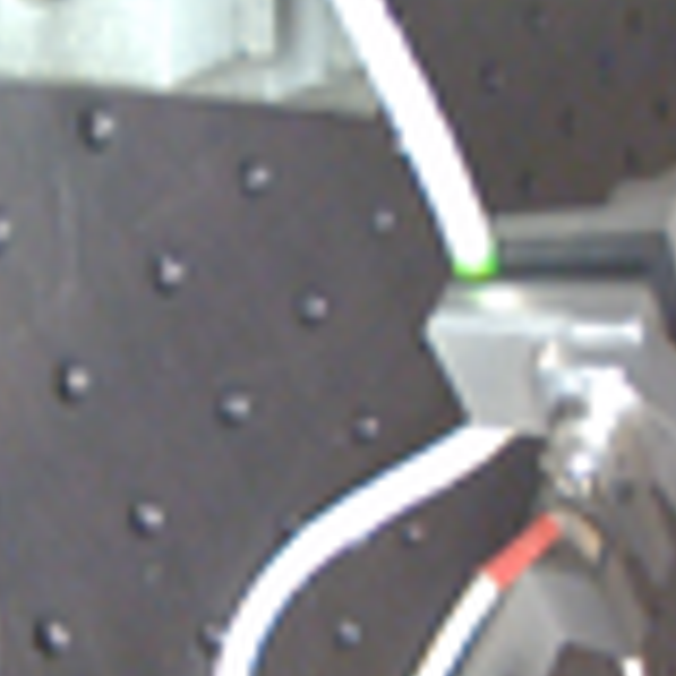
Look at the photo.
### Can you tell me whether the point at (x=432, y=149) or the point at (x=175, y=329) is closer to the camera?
the point at (x=432, y=149)

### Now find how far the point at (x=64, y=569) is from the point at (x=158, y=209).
5.3 cm

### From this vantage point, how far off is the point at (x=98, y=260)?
15.7 cm

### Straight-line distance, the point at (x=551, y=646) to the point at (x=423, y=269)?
9.0 cm

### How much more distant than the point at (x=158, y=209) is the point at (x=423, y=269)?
4.4 cm

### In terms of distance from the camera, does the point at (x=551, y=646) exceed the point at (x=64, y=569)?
yep

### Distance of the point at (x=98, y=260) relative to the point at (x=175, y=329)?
1.9 cm

